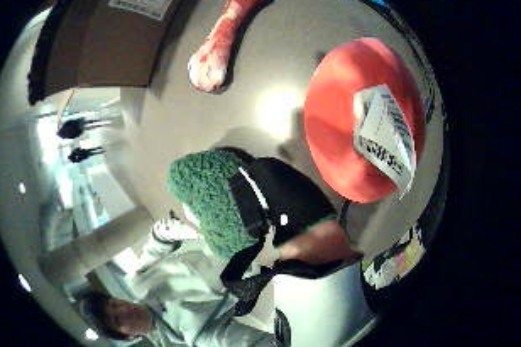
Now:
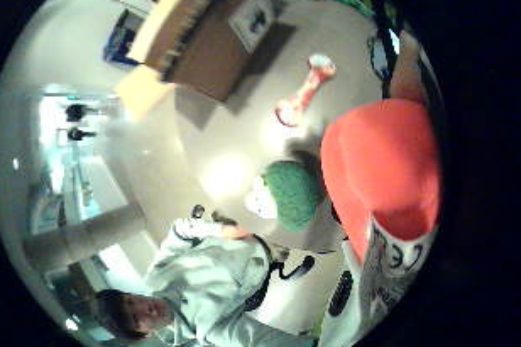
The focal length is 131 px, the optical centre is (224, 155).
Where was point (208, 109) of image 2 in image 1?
[140, 99]
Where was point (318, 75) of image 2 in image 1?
[237, 0]
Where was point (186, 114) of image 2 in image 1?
[128, 110]
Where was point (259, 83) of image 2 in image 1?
[176, 50]
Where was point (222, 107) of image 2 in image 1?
[149, 92]
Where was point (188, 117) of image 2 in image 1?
[130, 113]
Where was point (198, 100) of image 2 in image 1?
[130, 93]
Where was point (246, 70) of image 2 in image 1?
[163, 41]
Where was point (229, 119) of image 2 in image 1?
[155, 104]
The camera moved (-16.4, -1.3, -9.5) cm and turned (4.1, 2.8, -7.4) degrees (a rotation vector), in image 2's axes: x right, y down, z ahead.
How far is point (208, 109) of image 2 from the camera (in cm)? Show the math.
In image 1: (140, 99)
Lens distortion: too large to triangulate
Estimated depth ≈ 38.3 cm
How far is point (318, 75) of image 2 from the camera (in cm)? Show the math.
In image 1: (237, 0)
Lens distortion: too large to triangulate
Estimated depth ≈ 20.6 cm
